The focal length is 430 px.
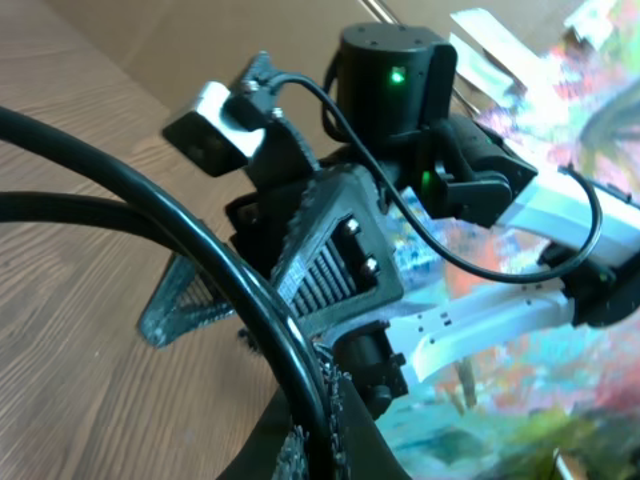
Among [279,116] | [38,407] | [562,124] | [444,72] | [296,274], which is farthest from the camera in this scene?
[562,124]

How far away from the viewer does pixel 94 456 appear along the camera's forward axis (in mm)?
351

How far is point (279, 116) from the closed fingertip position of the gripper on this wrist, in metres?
0.17

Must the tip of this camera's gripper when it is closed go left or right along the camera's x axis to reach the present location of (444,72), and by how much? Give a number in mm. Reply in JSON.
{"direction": "right", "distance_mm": 77}

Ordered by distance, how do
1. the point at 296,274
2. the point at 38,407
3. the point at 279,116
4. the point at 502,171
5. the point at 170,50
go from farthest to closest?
the point at 170,50 > the point at 38,407 > the point at 502,171 > the point at 279,116 > the point at 296,274

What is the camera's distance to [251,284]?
3.19 inches

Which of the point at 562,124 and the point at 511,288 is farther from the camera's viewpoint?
the point at 562,124

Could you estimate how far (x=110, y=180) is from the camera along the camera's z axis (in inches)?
3.13

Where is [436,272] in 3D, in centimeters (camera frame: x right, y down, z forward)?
(29.4, 8.2, 109.0)

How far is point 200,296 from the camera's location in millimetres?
258

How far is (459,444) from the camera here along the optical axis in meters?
1.38

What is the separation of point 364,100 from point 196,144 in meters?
0.10

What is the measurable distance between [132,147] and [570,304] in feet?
2.15

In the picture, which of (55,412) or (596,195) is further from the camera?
(596,195)

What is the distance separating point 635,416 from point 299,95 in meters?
1.38

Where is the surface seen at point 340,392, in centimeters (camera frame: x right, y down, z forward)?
(0.4, 2.8, 8.0)

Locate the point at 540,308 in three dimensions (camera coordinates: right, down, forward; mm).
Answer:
(228, 71, 443)

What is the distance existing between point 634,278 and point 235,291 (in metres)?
0.46

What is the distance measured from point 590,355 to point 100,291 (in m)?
1.27

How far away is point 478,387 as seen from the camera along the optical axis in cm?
126.9

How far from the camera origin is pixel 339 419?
0.07 meters

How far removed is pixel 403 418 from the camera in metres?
1.33

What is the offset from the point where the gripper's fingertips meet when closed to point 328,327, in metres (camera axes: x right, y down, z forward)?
(0.004, 0.004, 0.092)

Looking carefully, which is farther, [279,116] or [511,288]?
[511,288]

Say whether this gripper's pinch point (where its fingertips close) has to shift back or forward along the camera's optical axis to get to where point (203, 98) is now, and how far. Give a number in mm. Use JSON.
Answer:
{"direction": "forward", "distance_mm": 116}

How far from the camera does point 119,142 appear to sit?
27.16 inches

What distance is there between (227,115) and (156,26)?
0.78m
